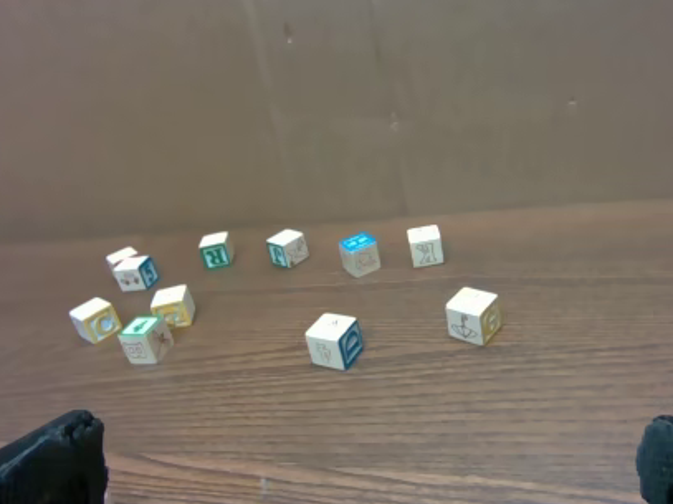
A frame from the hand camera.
Please work out how wide the white cube located at (x=475, y=314) is.
=> The width across the white cube located at (x=475, y=314) works out to 4.2 cm.
depth from camera for the white cube located at (x=475, y=314)
=> The camera depth at the white cube located at (x=475, y=314) is 39.5 cm.
